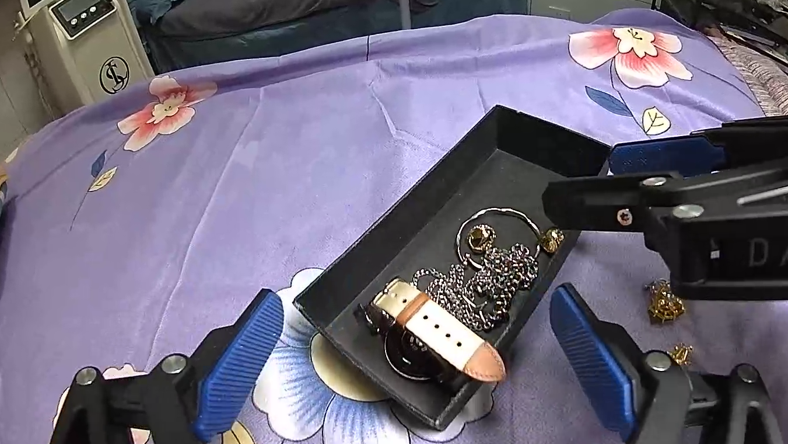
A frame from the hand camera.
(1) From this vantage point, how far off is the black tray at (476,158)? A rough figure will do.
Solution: About 0.26 meters.
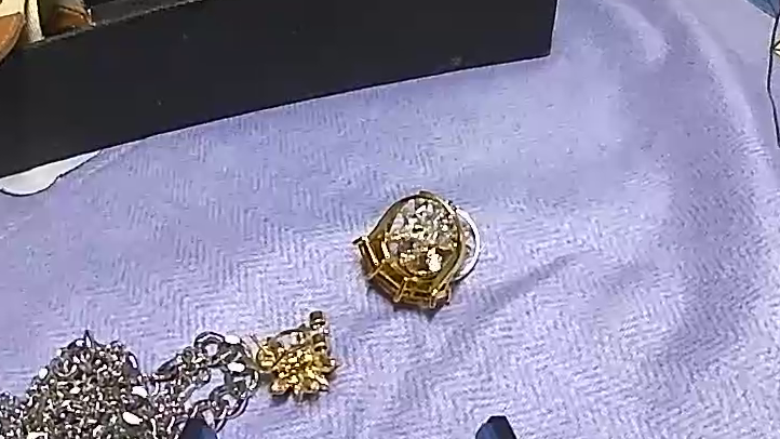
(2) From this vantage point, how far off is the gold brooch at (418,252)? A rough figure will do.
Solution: About 0.15 meters.
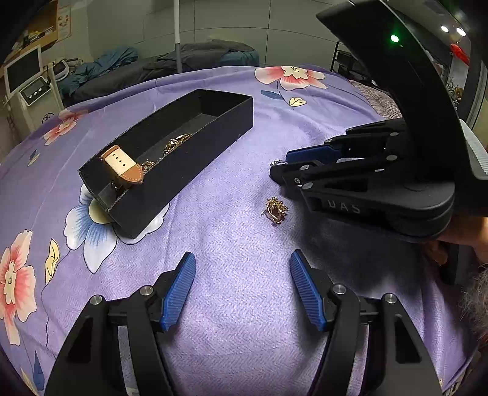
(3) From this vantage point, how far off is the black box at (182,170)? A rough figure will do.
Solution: About 0.16 meters.
